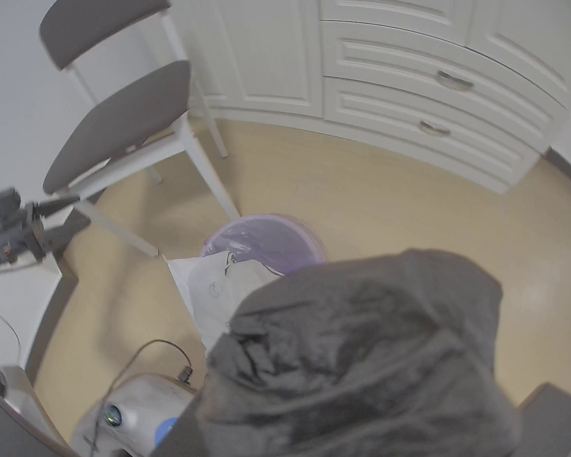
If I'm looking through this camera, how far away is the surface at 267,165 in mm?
773
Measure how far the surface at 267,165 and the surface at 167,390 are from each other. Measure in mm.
750
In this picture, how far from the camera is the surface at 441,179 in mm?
665
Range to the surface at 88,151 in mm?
265
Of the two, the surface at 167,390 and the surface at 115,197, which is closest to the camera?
surface at 167,390
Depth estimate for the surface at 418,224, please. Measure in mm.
599
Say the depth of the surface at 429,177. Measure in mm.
674
